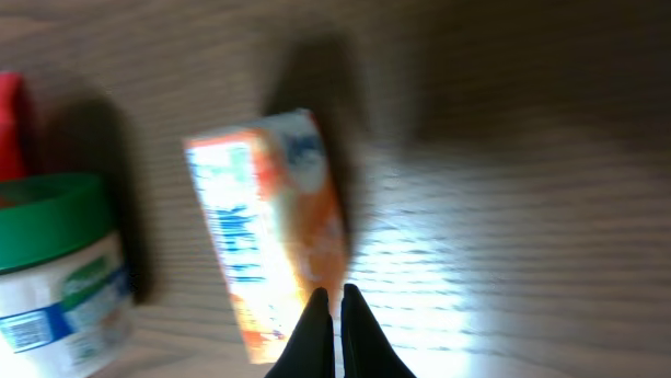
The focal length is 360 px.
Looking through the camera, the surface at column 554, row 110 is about 116 mm away.
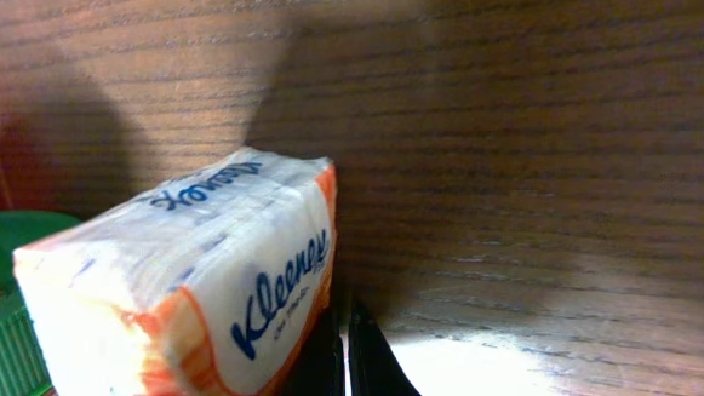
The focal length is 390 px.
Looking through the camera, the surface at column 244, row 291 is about 60 mm away.
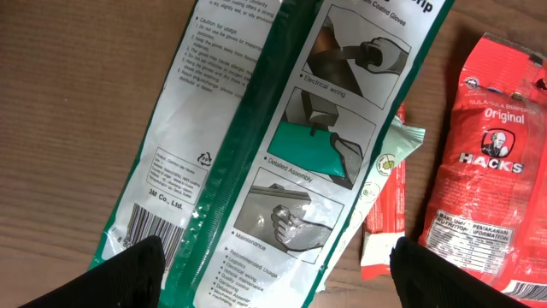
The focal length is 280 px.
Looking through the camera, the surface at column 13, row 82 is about 168 mm away.
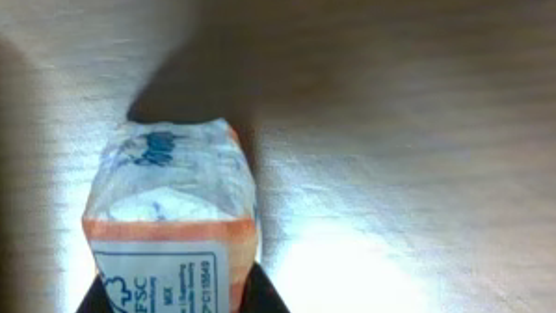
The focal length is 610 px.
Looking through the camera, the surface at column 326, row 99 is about 125 mm away.
